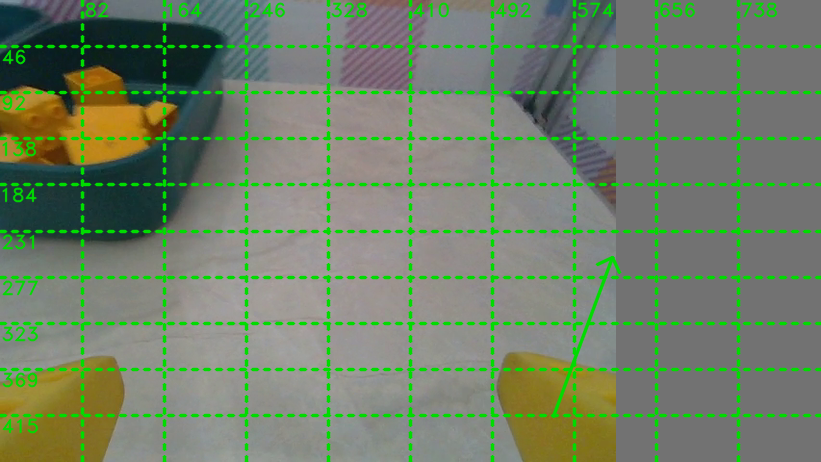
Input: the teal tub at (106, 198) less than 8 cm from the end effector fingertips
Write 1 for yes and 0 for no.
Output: 0
